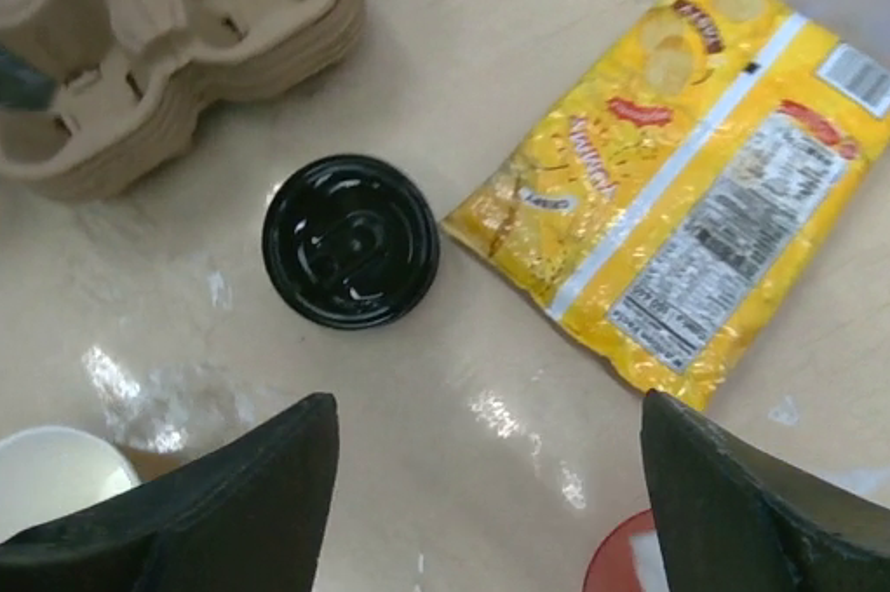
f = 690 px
measured depth of the lid at 349,230 = 36 centimeters.
lateral correction for the lid at 349,230 = Left.
